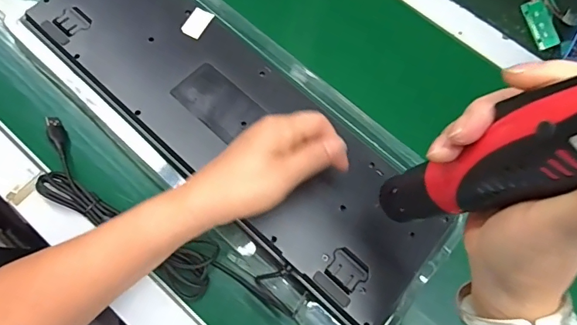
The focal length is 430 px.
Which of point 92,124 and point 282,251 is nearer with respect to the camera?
point 282,251

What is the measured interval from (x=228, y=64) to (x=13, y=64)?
229 millimetres

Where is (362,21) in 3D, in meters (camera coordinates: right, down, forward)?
(0.118, -0.226, 0.691)

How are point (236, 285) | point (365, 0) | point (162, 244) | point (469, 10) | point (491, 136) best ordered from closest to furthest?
point (491, 136) < point (162, 244) < point (236, 285) < point (469, 10) < point (365, 0)

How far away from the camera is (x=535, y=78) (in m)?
0.185

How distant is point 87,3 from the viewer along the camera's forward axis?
1.398 feet

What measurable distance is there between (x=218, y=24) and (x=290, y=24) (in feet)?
0.952

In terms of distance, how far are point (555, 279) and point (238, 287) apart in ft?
0.863

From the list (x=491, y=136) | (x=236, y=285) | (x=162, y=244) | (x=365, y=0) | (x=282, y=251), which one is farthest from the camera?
(x=365, y=0)

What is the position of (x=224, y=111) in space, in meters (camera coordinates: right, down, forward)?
(-0.061, -0.048, 0.405)

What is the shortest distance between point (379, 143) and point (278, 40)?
370mm

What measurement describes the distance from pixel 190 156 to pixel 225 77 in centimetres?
8.7

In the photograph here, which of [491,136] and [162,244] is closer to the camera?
[491,136]

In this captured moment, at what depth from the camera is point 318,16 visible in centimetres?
69.3

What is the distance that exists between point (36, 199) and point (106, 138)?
0.285 feet

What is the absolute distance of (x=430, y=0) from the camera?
0.506 meters

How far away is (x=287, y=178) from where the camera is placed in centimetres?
31.1

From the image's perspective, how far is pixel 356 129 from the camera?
417 millimetres

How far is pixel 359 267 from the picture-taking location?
36.6 centimetres

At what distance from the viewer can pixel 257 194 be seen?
30.1cm

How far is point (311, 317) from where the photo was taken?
0.376 meters

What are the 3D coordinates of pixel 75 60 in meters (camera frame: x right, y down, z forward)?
(-0.203, -0.098, 0.400)

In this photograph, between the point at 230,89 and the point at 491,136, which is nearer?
the point at 491,136
